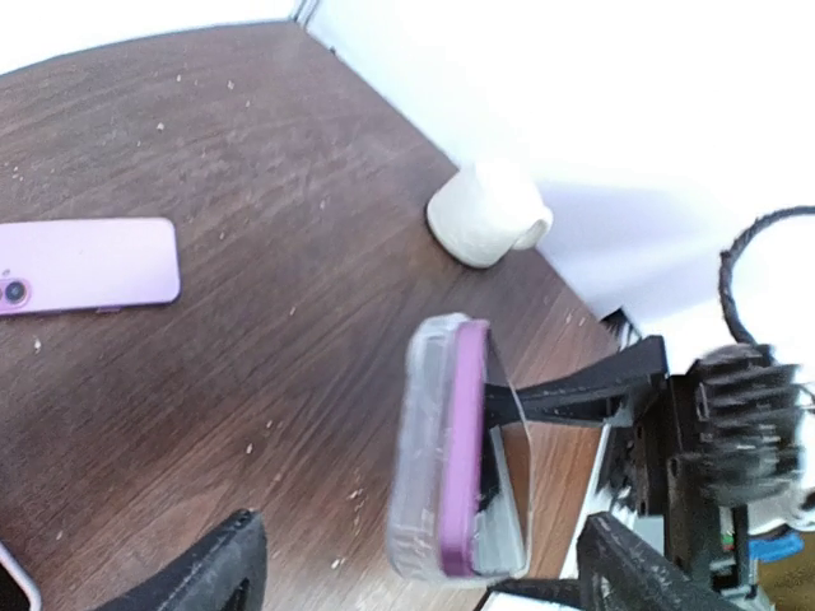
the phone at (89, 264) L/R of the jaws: left
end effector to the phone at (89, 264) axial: 15.3 centimeters
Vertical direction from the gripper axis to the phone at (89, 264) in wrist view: up
